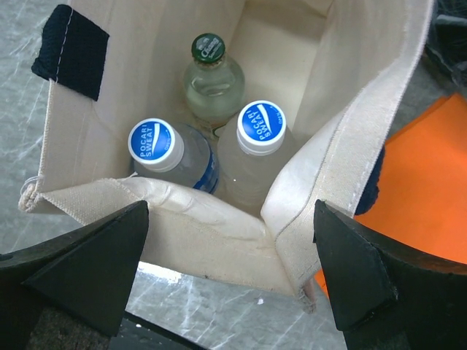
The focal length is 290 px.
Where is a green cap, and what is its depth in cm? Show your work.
Pixel: (208, 47)
Endpoints: (192, 48), (225, 48)
Size in pixels = 225 − 192 = 33 px
True size ≈ 2.6 cm
Depth = focal length × true size / size in pixels = 290 × 2.6 / 33 = 22.8 cm
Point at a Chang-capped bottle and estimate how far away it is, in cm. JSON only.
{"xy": [214, 78], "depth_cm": 24.7}
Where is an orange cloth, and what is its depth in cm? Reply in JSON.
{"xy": [419, 211], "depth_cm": 32.8}
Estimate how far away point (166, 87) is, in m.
0.258
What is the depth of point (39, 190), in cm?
13.2
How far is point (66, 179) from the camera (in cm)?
14.6
